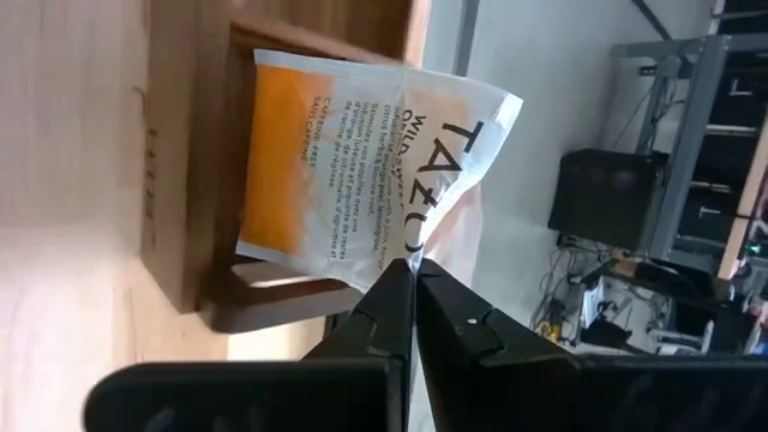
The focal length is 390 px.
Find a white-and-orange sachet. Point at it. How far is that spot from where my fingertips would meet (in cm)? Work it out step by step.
Where the fingertips would meet: at (418, 279), depth: about 10.9 cm
White-and-orange sachet: at (348, 180), depth: about 10.9 cm
Ahead = object depth - fingertip depth = 10.9 - 10.9 = 0.0 cm
Right of the fingertips: about -2.0 cm
Down from the fingertips: about -2.8 cm
Distance = sqrt(ahead^2 + right^2 + down^2) = sqrt(0.0^2 + (-2.0)^2 + (-2.8)^2) = 3.4 cm
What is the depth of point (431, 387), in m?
0.086
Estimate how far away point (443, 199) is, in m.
0.101
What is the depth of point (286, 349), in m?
0.199
